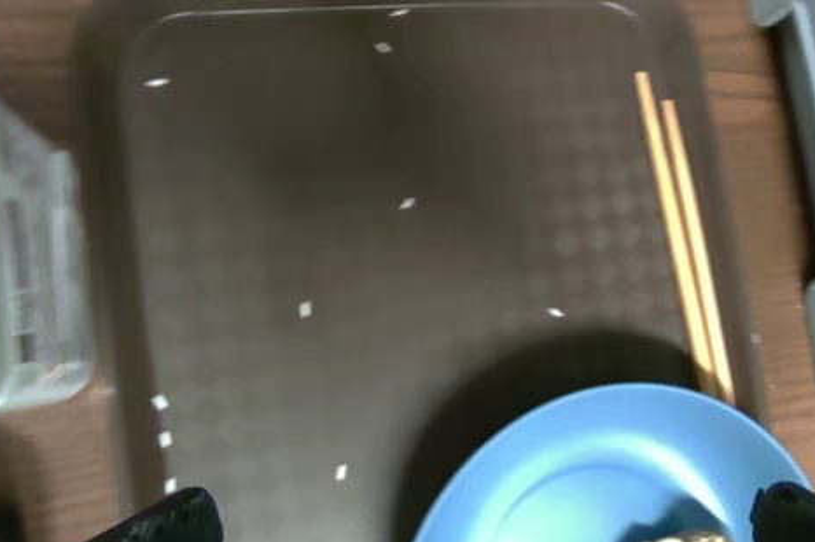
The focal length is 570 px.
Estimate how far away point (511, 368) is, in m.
0.277
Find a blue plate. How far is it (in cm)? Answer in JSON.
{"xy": [633, 464], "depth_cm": 28.1}
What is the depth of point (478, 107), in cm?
28.5
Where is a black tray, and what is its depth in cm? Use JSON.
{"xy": [347, 326], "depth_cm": 26.3}
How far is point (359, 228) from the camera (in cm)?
26.8
